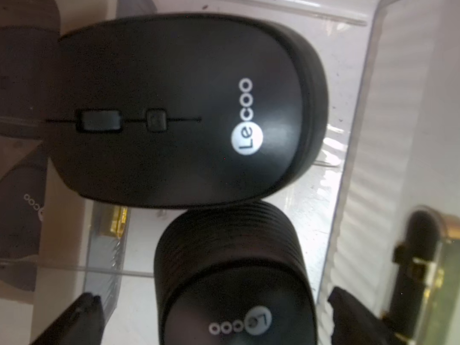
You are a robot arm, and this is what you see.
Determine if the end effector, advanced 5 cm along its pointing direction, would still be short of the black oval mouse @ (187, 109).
no
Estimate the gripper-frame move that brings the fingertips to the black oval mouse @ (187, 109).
left by 0.8 cm, up by 5.8 cm and forward by 2.1 cm
